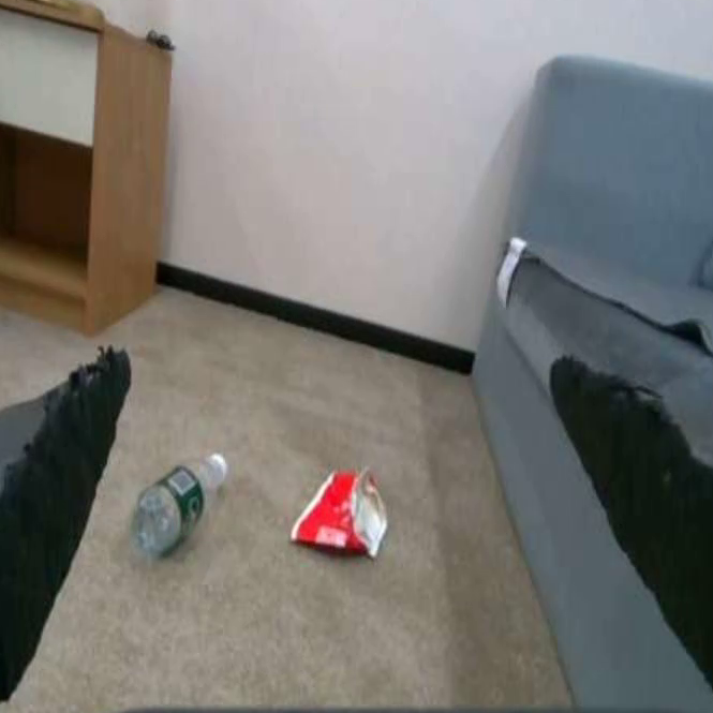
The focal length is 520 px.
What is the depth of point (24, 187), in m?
1.29
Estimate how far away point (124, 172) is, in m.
1.07
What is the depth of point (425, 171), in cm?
125.4
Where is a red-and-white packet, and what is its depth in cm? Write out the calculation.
Position in the image: (343, 513)
Opposite edges: (308, 505), (386, 518)
Apparent size = sqrt((386 - 308)**2 + (518 - 505)**2) = 79 px
Physical size ~ 11.4 cm
Distance from the camera = focal length * physical size / apparent size = 520 * 11.4 / 79 = 75.0 cm
